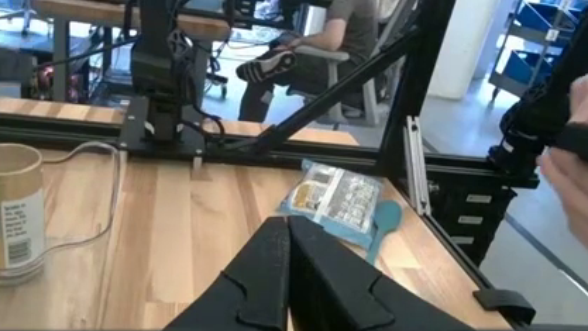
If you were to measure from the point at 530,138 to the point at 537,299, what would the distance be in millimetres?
1497

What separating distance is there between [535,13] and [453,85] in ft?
2.778

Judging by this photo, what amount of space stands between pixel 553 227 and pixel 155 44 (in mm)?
2647

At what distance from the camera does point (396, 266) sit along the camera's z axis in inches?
21.19

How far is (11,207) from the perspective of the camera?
0.350 meters

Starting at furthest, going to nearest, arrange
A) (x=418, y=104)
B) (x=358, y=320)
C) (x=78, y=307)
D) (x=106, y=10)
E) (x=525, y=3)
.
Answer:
1. (x=525, y=3)
2. (x=106, y=10)
3. (x=418, y=104)
4. (x=78, y=307)
5. (x=358, y=320)

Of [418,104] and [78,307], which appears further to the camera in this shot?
[418,104]

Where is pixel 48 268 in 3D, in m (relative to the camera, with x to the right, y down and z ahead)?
(-0.232, 0.098, 0.412)

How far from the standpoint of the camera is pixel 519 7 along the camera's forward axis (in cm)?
393.3

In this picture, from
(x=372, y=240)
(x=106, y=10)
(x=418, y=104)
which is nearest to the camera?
(x=372, y=240)

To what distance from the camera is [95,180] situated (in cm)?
57.0

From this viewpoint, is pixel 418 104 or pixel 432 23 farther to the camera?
pixel 418 104

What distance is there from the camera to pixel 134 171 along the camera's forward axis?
24.15 inches

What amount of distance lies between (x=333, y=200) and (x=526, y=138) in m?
0.411

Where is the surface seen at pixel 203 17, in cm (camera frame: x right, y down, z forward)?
(-38.5, -62.8, 189.3)

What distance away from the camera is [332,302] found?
2.76 inches

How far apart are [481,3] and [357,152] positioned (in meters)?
3.519

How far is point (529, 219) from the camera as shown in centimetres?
266.6

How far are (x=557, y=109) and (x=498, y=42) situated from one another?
3736mm

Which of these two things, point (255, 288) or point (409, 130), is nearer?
point (255, 288)

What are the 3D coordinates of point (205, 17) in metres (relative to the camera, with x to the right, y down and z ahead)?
(-0.381, -0.631, 1.901)

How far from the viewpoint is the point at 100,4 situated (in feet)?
5.698

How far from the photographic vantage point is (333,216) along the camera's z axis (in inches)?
21.82
